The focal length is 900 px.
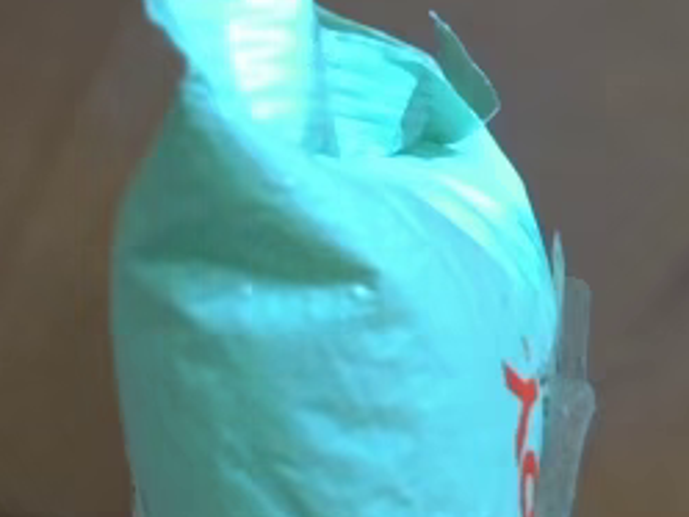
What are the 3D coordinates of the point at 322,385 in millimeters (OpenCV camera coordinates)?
(-1, 8, 58)

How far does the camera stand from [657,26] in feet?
0.617

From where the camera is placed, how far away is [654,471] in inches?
9.36

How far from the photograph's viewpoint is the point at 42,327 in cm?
26.1

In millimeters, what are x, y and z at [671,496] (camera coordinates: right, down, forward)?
(91, 66, 240)

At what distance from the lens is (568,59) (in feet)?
0.641

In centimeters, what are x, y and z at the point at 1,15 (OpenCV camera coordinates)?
(-8.1, -5.8, 22.3)

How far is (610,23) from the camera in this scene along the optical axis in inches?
7.48

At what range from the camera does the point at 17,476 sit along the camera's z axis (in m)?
0.287

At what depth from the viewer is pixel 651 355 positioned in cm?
22.3

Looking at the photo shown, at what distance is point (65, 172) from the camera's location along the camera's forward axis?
239mm

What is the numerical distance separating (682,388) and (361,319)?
0.190 meters

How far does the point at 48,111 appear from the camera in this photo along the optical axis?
23.2 centimetres

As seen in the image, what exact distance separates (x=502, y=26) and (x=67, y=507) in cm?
20.0
